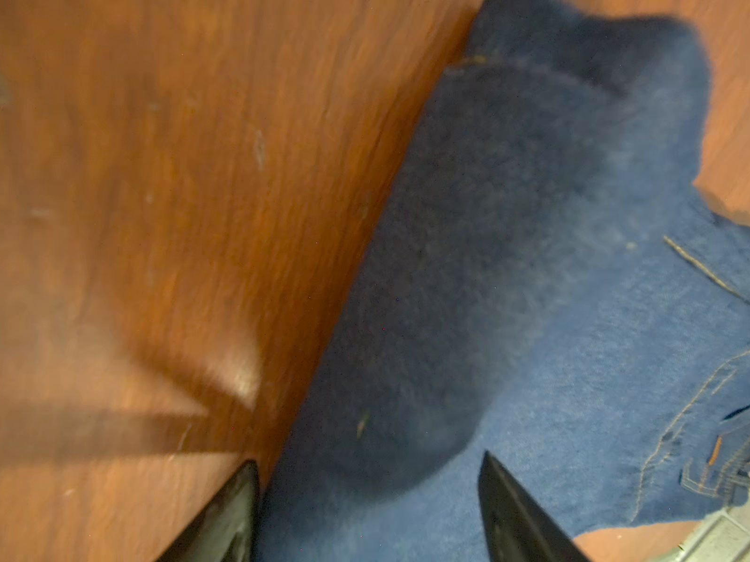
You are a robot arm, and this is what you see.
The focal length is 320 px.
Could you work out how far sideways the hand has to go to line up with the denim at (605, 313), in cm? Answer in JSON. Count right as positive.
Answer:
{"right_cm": 9.9}
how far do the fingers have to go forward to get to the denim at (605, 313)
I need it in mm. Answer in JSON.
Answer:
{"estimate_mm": 51}
